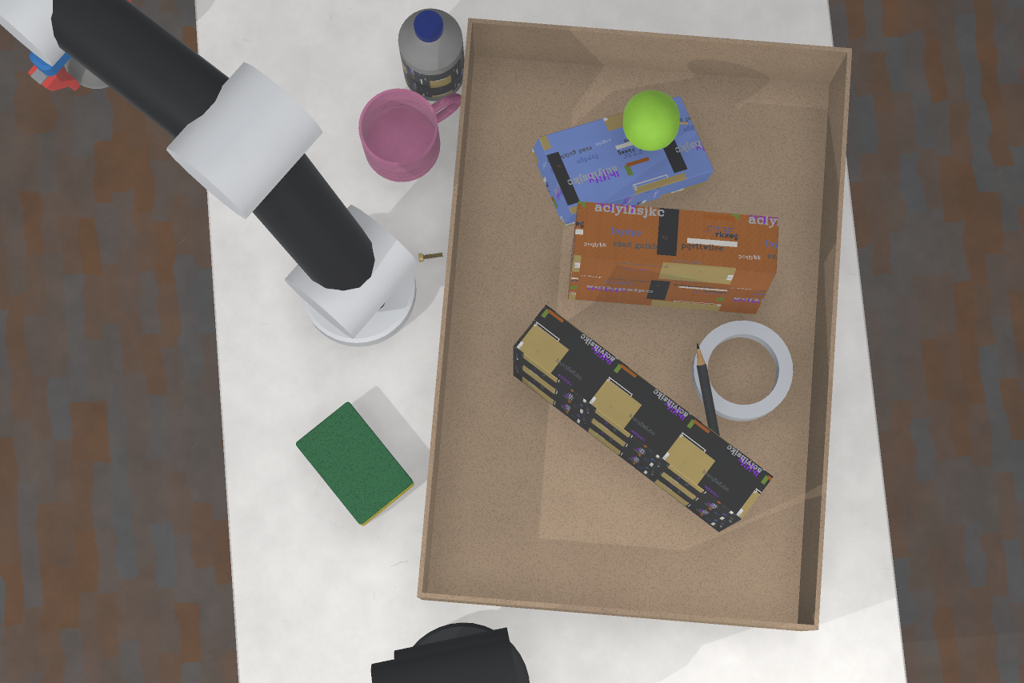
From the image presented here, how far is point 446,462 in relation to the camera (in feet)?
6.92

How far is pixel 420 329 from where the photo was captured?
2.13m

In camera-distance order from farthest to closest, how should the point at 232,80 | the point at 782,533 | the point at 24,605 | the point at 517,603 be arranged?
the point at 24,605
the point at 782,533
the point at 517,603
the point at 232,80

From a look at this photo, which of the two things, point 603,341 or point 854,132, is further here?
point 854,132

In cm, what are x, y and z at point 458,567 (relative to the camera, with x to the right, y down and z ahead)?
(-5.6, 23.8, 209.2)

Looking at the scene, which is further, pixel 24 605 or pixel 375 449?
pixel 24 605

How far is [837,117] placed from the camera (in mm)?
2093

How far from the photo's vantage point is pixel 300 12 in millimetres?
2188

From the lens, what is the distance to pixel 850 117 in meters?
2.85

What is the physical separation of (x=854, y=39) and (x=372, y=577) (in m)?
1.22

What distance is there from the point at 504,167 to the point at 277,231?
0.39 meters

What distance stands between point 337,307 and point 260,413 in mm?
199

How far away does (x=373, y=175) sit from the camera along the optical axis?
2.16 meters

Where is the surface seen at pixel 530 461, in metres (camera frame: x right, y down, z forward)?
(0.020, 0.128, 2.109)

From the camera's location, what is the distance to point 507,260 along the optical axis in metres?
2.14

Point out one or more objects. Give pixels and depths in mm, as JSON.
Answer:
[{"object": "mug", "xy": [403, 133], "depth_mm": 2163}, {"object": "sponge", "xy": [354, 464], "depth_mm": 2078}]

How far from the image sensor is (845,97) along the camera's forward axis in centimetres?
205.0

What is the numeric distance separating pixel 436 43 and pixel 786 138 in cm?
40.7
